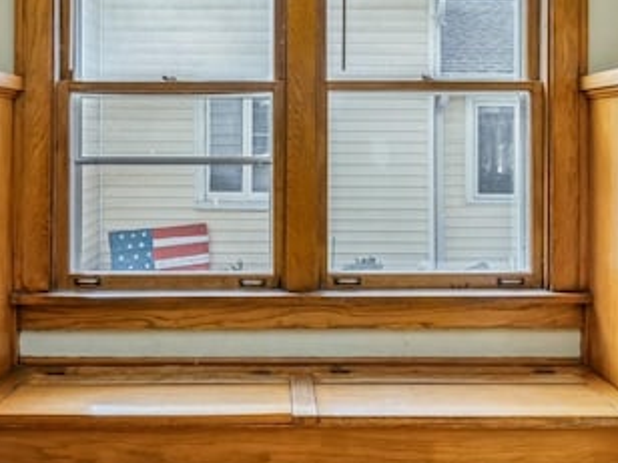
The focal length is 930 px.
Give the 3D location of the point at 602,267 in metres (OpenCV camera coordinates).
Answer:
(0.95, 0.12, 3.03)

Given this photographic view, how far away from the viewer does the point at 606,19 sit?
310 cm

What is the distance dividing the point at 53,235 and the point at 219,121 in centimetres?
69

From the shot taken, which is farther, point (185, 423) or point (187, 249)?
point (187, 249)

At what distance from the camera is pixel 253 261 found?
10.6ft

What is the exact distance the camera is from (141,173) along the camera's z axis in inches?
126

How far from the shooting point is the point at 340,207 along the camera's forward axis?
3197mm

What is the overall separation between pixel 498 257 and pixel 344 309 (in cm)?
57

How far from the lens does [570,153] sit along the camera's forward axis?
10.2 feet

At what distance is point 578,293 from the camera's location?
10.3 feet

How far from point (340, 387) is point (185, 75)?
3.85ft

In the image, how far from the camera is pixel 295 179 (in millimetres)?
3135

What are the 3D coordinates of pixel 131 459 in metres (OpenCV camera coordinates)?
(-0.52, 0.66, 2.75)

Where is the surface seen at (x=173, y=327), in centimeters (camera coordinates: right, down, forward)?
(-46, 32, 314)

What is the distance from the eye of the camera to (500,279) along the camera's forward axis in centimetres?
320

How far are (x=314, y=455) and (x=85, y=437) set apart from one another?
67 cm

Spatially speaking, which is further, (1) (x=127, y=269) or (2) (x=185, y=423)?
(1) (x=127, y=269)

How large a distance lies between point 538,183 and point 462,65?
483 mm

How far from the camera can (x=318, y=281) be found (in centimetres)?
319

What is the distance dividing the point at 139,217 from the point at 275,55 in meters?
0.73
